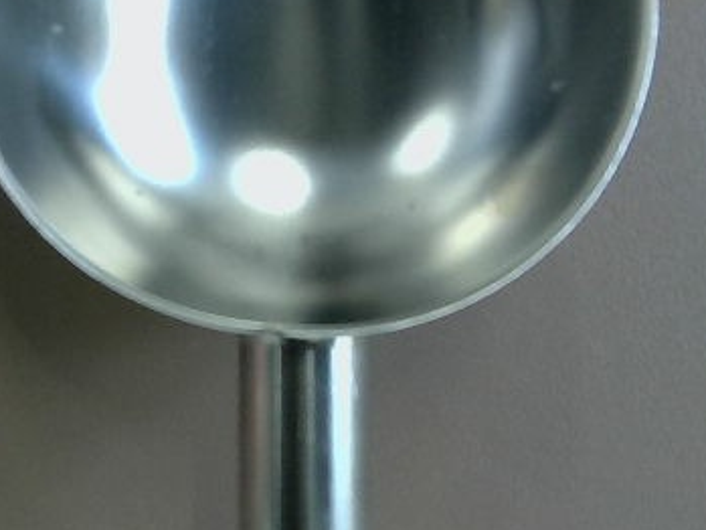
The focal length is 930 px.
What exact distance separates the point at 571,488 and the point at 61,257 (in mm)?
107

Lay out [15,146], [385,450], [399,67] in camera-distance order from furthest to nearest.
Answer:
1. [385,450]
2. [399,67]
3. [15,146]

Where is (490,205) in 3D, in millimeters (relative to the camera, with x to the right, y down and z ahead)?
(20, -9, 139)

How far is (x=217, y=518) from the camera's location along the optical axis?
7.03 inches

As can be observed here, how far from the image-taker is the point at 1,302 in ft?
0.56

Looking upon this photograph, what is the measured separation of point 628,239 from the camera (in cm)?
18.3

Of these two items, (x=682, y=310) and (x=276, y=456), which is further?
(x=682, y=310)

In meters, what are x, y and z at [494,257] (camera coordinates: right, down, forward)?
(0.020, -0.001, 0.134)

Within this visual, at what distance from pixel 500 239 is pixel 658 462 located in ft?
0.25

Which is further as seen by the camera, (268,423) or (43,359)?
(43,359)

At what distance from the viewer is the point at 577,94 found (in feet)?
0.47

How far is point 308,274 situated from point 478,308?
0.06 meters

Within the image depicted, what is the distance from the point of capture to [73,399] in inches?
6.82

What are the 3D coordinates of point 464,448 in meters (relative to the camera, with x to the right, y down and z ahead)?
(0.021, 0.035, 0.183)

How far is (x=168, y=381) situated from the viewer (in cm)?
17.5

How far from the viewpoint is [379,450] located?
18.1cm

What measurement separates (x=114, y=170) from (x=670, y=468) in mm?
121

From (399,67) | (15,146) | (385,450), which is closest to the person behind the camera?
(15,146)

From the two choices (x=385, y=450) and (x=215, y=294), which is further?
(x=385, y=450)

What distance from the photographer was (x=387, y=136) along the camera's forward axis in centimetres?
15.0

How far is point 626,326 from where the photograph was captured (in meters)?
0.18

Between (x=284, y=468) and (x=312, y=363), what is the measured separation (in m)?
0.02

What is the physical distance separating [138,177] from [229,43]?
0.089ft
